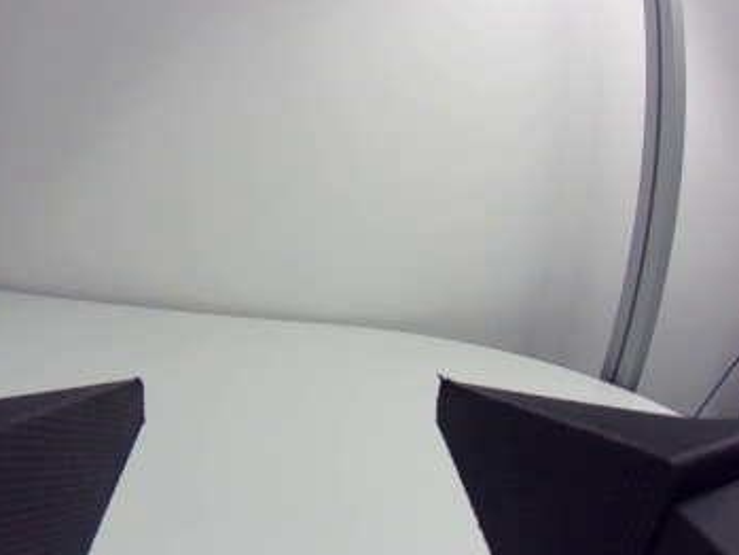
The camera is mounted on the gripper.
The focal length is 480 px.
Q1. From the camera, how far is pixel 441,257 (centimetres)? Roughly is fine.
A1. Its depth is about 83 cm.

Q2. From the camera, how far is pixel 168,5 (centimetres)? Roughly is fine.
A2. Its depth is about 64 cm.

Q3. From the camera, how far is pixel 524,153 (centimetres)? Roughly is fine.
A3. Its depth is about 81 cm.

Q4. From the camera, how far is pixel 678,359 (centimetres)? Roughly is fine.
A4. Its depth is about 98 cm.

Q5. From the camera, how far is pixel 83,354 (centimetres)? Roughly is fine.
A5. Its depth is about 52 cm.

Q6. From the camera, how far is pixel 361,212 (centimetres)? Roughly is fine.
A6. Its depth is about 78 cm.

